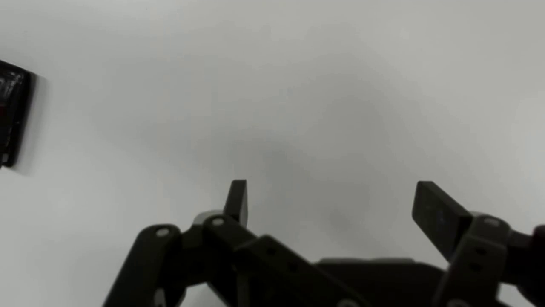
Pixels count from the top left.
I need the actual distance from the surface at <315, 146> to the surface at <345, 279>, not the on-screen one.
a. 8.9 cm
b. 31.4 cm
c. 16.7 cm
c.
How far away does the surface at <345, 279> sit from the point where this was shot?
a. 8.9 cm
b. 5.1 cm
a.
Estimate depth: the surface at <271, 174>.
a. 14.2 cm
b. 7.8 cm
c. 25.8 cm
c.
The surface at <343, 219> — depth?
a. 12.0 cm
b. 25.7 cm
b.
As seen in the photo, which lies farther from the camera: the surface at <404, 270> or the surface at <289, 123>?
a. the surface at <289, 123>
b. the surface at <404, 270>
a.
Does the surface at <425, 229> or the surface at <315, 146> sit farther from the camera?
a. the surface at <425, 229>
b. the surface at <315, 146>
b.
